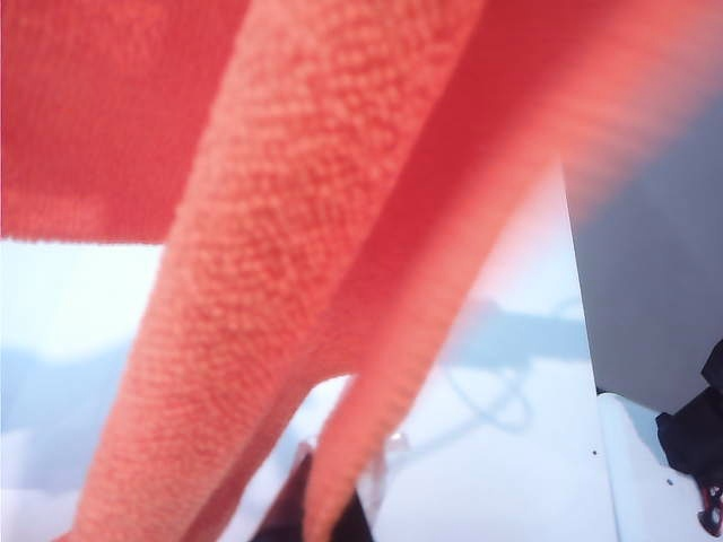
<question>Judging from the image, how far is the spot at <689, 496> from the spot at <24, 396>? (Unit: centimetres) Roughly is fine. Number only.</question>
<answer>48</answer>
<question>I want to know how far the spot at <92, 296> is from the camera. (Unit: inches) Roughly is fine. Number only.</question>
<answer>13</answer>
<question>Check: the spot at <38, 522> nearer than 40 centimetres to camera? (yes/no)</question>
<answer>yes</answer>
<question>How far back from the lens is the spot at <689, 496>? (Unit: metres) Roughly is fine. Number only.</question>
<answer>0.42</answer>
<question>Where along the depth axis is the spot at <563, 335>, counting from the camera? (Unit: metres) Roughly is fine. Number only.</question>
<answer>0.50</answer>
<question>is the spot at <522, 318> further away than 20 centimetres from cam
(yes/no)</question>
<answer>yes</answer>
